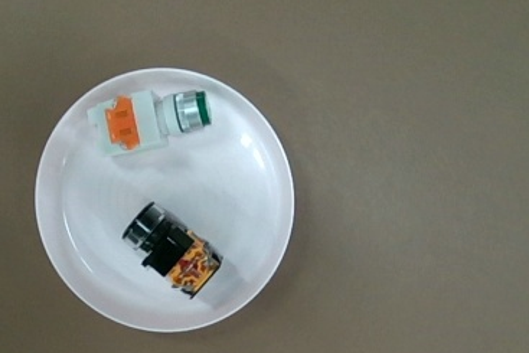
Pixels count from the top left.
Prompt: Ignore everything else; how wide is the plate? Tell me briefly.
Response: The plate is roughly 0.183 m across.

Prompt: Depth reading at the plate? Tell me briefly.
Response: In camera coordinates, the plate has a depth of 0.396 m.

